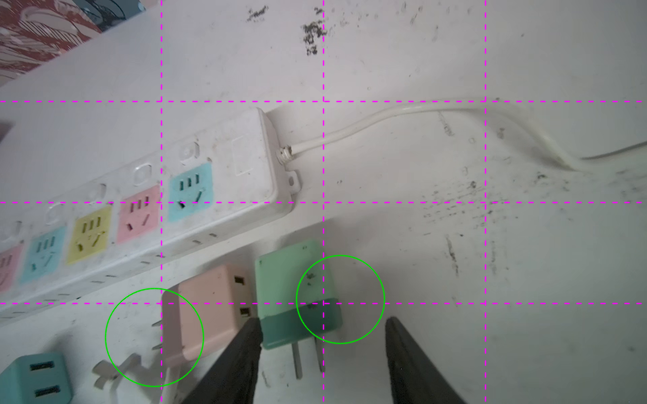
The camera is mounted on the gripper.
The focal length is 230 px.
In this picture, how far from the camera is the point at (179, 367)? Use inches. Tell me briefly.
Maybe 5.3 inches.

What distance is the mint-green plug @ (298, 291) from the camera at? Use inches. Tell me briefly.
4.8 inches or so.

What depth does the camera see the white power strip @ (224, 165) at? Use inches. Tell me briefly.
Maybe 6.2 inches.

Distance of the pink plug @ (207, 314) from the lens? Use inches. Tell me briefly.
Approximately 5.1 inches.

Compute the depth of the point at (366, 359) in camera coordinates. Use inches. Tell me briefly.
Approximately 4.9 inches.

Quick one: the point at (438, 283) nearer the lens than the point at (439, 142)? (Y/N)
Y

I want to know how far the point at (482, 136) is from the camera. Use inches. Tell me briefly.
The point at (482, 136) sits about 6.0 inches away.

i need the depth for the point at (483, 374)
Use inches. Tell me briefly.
4.3 inches or so.

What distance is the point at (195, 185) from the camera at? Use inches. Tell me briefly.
I'd say 6.2 inches.

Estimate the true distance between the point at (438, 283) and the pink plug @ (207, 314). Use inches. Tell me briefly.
roughly 5.2 inches

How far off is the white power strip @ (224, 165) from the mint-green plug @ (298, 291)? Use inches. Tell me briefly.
Estimated: 3.7 inches.

